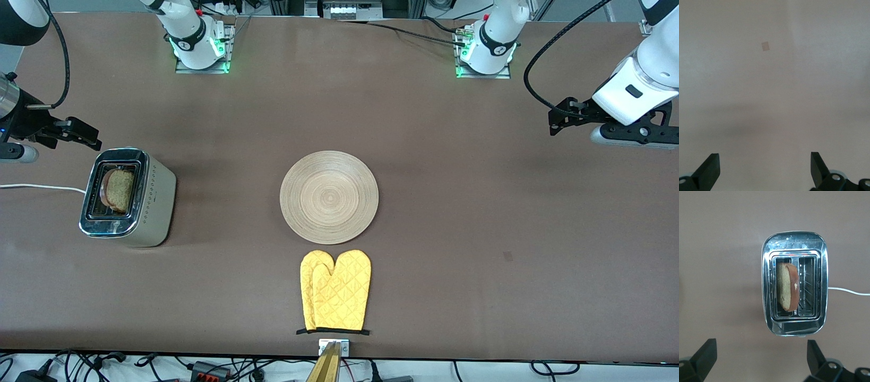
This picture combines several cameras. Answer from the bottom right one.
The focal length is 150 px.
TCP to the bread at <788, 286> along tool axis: 16.1 cm
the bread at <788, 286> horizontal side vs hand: Right
